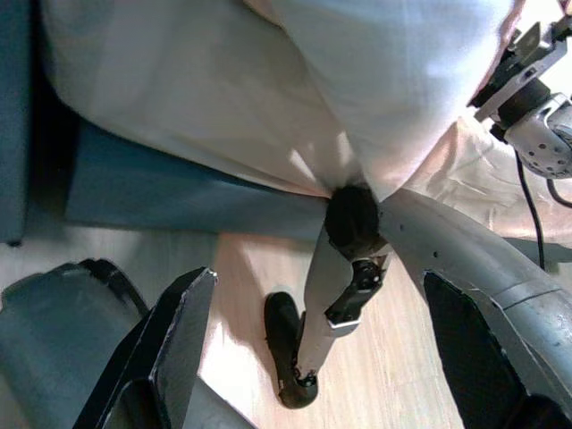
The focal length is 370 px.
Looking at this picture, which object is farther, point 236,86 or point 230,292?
point 230,292

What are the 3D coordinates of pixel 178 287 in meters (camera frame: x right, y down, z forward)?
(-0.028, 0.019, 0.093)

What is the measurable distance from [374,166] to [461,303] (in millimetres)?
219

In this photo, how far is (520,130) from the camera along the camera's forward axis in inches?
12.73

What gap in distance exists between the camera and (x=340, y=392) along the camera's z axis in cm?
65.6

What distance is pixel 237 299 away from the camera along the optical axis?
2.073 ft

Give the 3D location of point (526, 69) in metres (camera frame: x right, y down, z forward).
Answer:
(0.192, -0.116, 0.295)

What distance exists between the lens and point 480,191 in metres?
0.481

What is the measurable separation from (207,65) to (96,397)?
0.215 m

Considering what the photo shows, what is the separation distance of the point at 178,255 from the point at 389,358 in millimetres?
464

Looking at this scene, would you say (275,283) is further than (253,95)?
Yes

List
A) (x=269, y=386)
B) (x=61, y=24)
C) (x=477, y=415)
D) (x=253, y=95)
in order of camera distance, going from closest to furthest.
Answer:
(x=477, y=415) → (x=61, y=24) → (x=253, y=95) → (x=269, y=386)

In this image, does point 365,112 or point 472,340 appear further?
point 365,112

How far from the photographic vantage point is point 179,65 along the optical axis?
23.5 centimetres

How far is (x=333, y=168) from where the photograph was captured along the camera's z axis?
1.219 ft

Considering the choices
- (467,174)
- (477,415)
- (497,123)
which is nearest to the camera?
(477,415)

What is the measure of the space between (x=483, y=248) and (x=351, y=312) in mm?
255

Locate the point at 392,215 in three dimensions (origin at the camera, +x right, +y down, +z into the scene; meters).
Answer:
(0.102, 0.002, 0.363)

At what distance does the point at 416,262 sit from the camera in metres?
0.302

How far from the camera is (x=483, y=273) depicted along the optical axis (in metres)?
0.244

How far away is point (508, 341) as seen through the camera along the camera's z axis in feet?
0.246

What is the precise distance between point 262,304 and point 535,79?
0.508m

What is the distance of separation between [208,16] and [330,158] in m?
0.176
